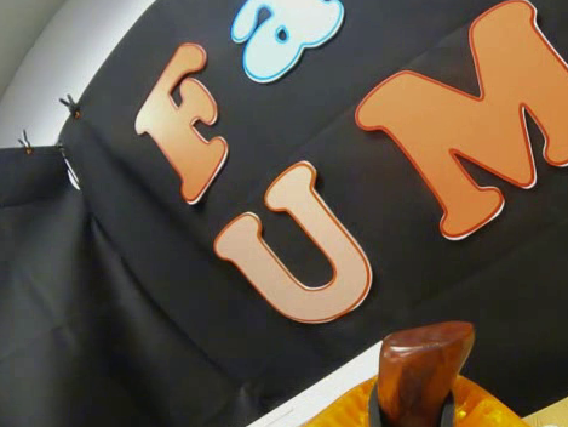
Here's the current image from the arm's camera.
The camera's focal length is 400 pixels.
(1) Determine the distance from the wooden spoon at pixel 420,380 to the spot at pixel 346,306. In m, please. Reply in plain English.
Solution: The wooden spoon at pixel 420,380 and the spot at pixel 346,306 are 0.644 m apart.
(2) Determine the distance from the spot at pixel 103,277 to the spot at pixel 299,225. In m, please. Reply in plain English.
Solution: The spot at pixel 103,277 and the spot at pixel 299,225 are 0.555 m apart.
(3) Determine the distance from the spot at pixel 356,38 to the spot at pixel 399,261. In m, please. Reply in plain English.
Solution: The spot at pixel 356,38 and the spot at pixel 399,261 are 0.448 m apart.
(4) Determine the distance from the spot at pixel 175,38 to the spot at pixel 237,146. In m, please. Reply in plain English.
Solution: The spot at pixel 175,38 and the spot at pixel 237,146 are 0.370 m apart.
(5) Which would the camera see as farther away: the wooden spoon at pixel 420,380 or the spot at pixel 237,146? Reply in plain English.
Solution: Looking at the wooden spoon at pixel 420,380 and the spot at pixel 237,146, the one further back is the spot at pixel 237,146.
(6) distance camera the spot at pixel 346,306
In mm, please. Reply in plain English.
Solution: The distance between the lens and the spot at pixel 346,306 is 717 mm.
